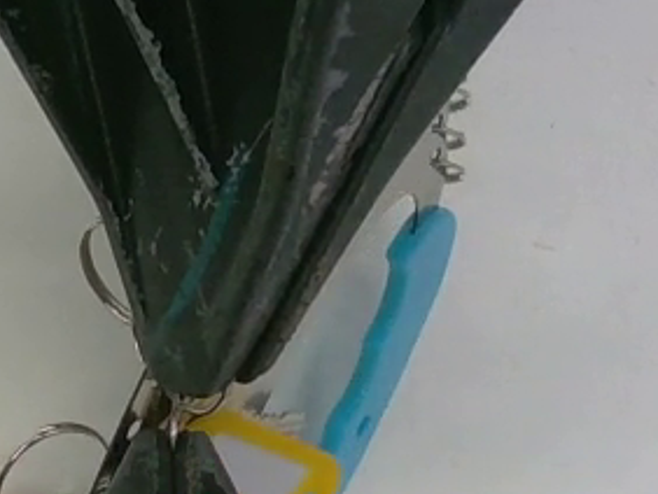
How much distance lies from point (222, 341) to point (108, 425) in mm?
122

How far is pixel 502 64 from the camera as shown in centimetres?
29.6

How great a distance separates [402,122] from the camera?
103mm

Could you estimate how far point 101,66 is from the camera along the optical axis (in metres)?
0.113

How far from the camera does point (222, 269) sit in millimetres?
109

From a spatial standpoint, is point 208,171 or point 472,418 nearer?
point 208,171

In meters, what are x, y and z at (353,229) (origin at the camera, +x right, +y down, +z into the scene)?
(0.003, -0.002, 0.115)

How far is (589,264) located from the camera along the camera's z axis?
306 millimetres

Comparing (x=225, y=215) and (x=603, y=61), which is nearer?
(x=225, y=215)

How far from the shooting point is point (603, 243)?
0.310 m

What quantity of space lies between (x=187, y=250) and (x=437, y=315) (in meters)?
0.171

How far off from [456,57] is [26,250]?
0.484 ft

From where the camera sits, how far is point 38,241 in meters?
0.220

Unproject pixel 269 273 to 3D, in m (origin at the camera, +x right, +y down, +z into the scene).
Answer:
(-0.007, 0.003, 0.108)

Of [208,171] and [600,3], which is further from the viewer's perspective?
[600,3]

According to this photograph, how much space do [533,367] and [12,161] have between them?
0.168 meters

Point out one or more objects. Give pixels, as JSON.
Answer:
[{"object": "small split ring", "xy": [43, 464]}, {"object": "yellow-tagged key", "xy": [285, 464]}]

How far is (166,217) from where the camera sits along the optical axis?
0.114m
